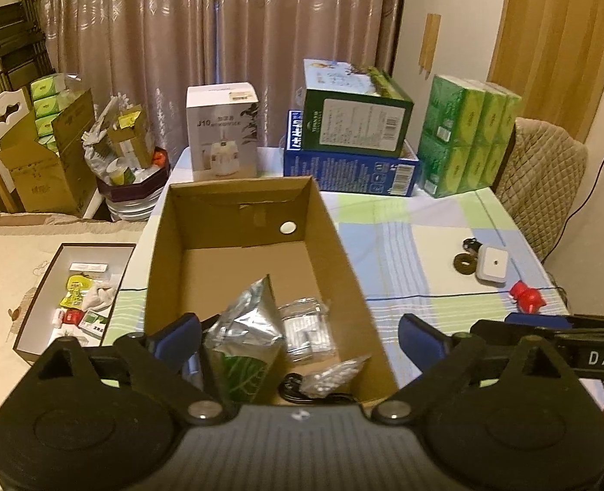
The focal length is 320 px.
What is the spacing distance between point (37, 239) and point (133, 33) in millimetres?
1077

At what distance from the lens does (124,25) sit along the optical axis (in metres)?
1.122

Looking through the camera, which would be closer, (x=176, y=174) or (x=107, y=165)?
(x=176, y=174)

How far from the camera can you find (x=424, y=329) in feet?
0.384

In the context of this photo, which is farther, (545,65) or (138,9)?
(138,9)

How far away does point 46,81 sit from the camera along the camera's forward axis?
87.0 centimetres

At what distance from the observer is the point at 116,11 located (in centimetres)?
105.4

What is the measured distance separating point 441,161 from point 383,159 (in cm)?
13.7

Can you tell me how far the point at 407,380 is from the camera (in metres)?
0.379

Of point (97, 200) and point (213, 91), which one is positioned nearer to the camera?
point (213, 91)

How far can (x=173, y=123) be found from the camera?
1.525 meters

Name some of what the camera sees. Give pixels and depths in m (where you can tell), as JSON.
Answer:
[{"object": "dark ring", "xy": [464, 261]}, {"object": "white carton", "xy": [222, 131], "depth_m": 0.570}, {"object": "small red toy", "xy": [525, 295], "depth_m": 0.452}, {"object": "green box", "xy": [354, 114], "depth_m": 0.550}, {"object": "silver foil pouch", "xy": [246, 331], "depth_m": 0.322}, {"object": "cardboard box", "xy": [239, 267], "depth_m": 0.498}]

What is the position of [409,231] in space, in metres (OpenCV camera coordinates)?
(0.206, -0.027, 0.598)

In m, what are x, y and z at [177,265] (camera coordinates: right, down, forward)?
(-0.184, 0.030, 0.452)

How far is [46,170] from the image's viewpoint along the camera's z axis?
83.7 centimetres

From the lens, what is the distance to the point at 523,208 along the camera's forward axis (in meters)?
0.859

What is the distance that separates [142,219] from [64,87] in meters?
0.711

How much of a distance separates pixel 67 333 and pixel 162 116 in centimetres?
125.8
